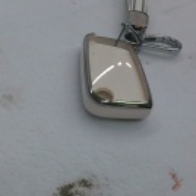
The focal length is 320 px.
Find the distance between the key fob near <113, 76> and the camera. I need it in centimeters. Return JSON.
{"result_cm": 19.8}

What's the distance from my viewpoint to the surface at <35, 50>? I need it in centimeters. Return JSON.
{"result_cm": 22.4}

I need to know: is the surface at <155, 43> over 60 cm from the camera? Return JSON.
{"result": false}

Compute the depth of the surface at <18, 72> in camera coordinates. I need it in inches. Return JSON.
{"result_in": 8.2}

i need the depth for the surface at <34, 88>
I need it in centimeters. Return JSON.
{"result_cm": 20.0}

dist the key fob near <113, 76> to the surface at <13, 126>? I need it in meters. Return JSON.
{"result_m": 0.067}

